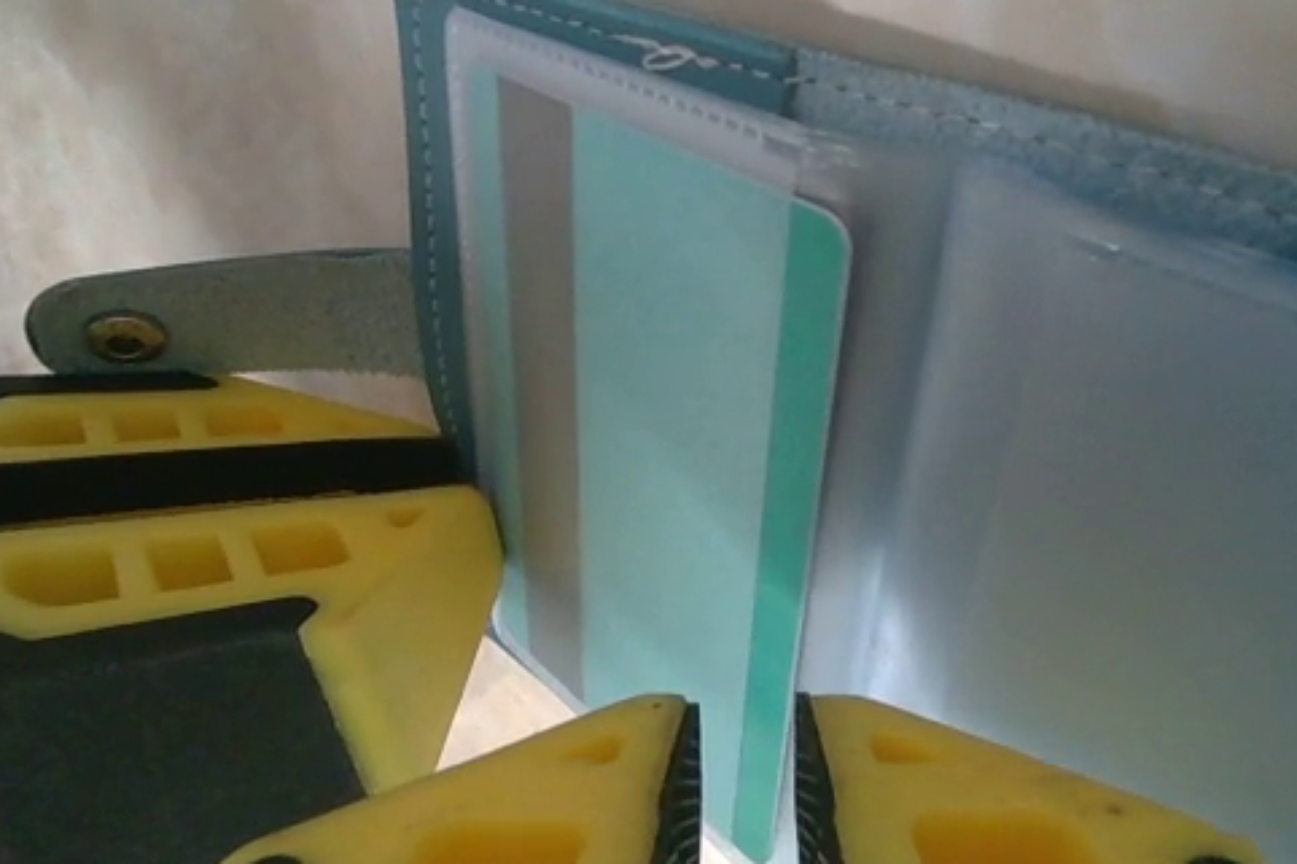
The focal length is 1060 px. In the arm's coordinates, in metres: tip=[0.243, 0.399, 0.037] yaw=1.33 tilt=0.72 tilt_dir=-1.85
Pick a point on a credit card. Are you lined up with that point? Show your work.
Credit card: at (676, 388)
Going straight down, the gripper lands at: (875, 636)
Gap right in the picture ≈ -0.024 m
Gap up in the picture ≈ 0.021 m
Picture right, in the arm's axes = (cos(yaw), sin(yaw)) = (cos(1.33), sin(1.33)) = (0.238, 0.971)
Picture up, in the arm's axes = (-sin(yaw), cos(yaw)) = (-0.971, 0.238)
Move = gap right × picture right + gap up × picture up = -0.024 × (0.238, 0.971) + 0.021 × (-0.971, 0.238) = (-0.026, -0.018) m
Goal = tip + move = (0.243, 0.399) + (-0.026, -0.018) = (0.217, 0.381) m
Distance to move = √((-0.026)² + (-0.018)²) = 0.032 m
Lined up (within 0.02 m)? 0.032 ≥ 0.02, so no
